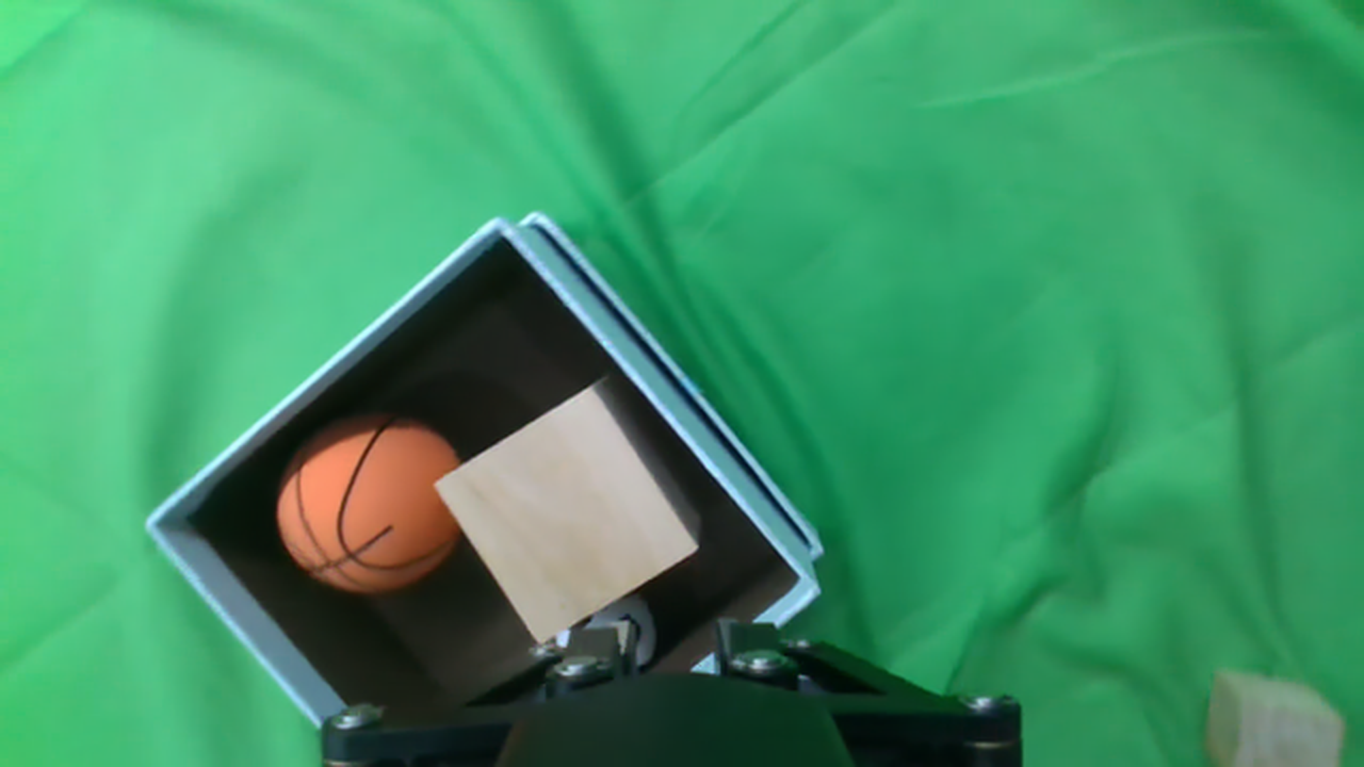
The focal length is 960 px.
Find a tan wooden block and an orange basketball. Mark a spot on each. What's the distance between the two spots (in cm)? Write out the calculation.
Tan wooden block: at (565, 501), depth ≈ 29.6 cm
Orange basketball: at (367, 520), depth ≈ 30.1 cm
Gap across the image ≈ 6.3 cm
Depth gap = 30.1 − 29.6 = 0.5 cm
Total distance = √(gap across the image² + depth gap²) = √(6.3² + 0.5²) = 6.3 cm
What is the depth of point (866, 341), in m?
0.349
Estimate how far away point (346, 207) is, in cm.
36.0
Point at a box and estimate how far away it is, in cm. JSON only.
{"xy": [508, 329], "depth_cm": 35.5}
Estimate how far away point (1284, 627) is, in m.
0.344
